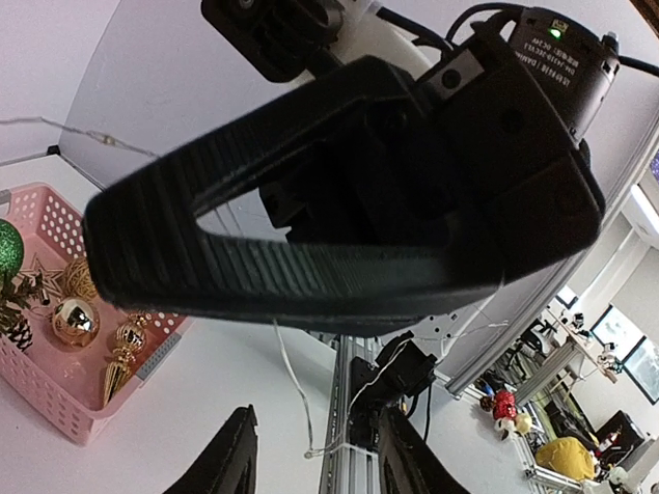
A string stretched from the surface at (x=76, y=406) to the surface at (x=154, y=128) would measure 530 millimeters.
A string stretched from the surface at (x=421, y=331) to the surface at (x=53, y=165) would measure 728 millimeters.
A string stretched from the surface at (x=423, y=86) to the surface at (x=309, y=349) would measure 561 millimeters.
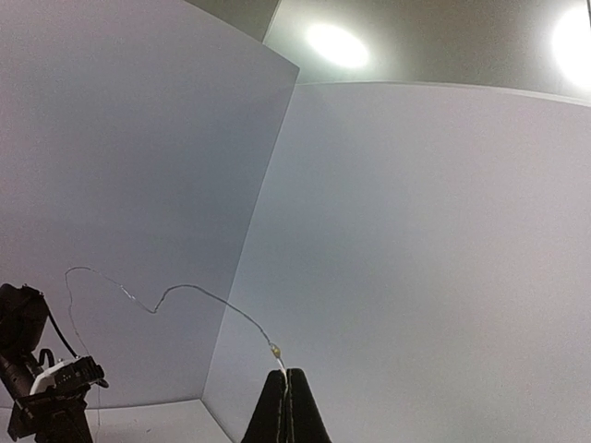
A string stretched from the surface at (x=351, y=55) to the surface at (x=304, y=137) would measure 297 millimeters.
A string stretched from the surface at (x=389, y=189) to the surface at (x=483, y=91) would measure 242 millimeters.
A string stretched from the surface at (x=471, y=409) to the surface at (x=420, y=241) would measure 281 millimeters.
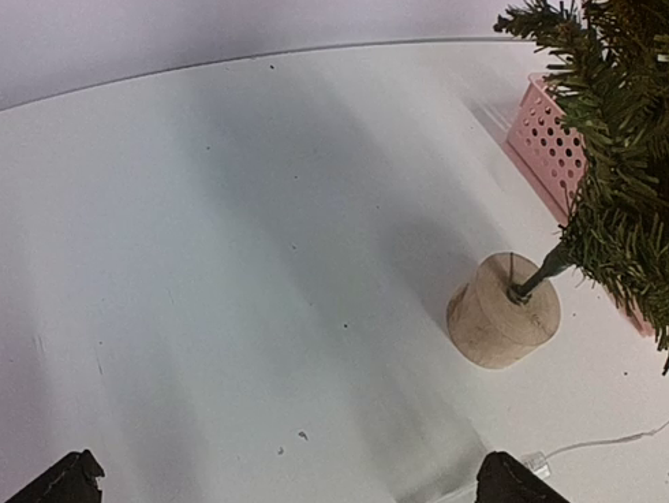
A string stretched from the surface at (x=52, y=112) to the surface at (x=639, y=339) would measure 601 millimeters.
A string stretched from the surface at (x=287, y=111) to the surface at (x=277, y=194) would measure 105 millimeters.
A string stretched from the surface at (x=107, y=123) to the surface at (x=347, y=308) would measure 266 millimeters.
